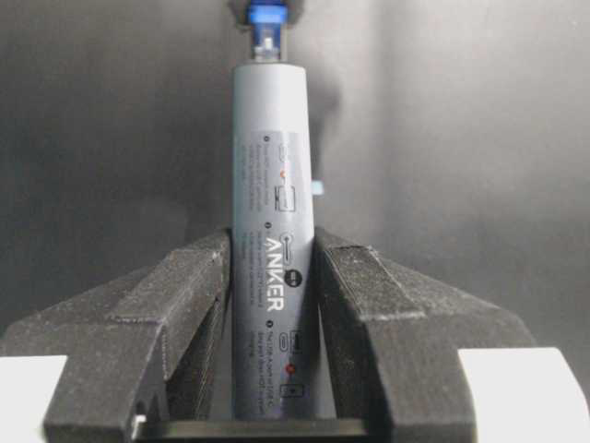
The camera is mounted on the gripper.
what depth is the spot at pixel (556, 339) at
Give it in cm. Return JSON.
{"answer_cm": 21.2}
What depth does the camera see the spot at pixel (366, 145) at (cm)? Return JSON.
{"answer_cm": 20.8}
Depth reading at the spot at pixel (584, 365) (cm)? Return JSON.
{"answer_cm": 21.3}
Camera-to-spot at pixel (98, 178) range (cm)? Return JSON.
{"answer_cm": 20.3}
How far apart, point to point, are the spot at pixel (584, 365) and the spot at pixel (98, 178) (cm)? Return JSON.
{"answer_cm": 18.7}
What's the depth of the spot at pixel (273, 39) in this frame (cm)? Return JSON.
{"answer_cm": 15.6}
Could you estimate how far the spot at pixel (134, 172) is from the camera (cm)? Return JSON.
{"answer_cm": 20.2}
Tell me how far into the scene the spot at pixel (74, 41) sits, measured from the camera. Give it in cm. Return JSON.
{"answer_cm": 20.2}
